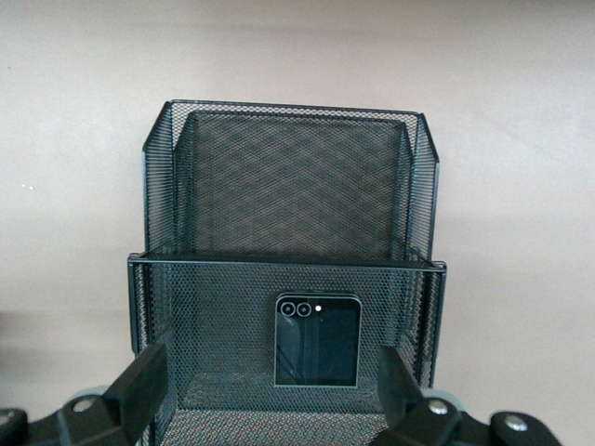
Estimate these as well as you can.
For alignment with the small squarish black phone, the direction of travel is right.
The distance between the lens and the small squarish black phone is 301mm.
